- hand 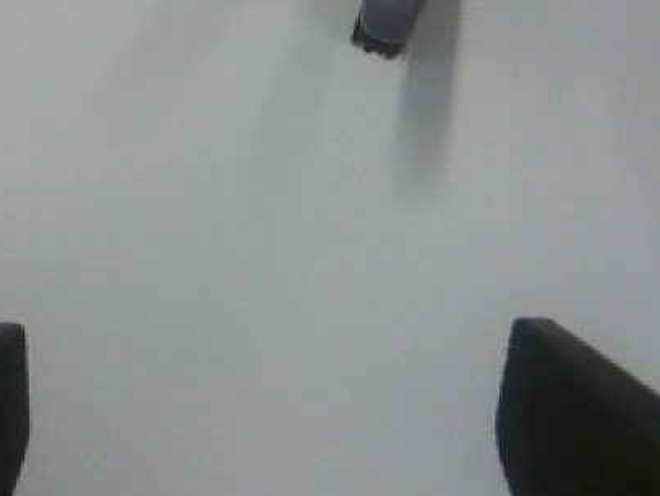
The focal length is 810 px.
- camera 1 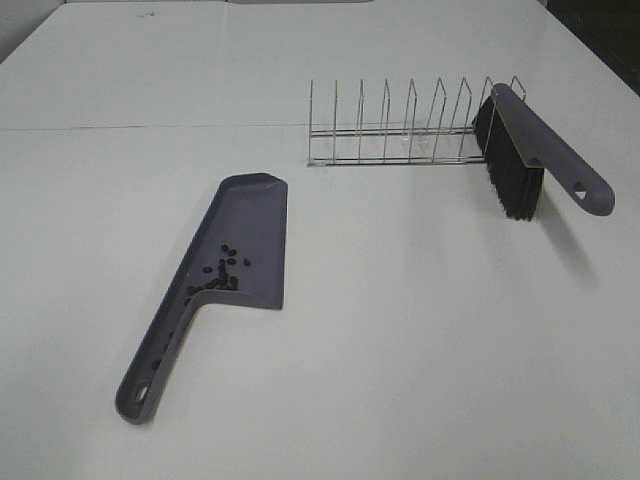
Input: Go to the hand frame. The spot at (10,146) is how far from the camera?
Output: 43.6 centimeters
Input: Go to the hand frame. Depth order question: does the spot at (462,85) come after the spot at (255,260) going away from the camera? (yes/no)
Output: yes
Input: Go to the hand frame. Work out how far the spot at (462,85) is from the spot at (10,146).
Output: 28.1 centimeters
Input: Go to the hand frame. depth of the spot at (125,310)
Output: 39.3 centimeters
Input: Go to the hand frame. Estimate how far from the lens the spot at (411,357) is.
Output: 40.6 centimeters
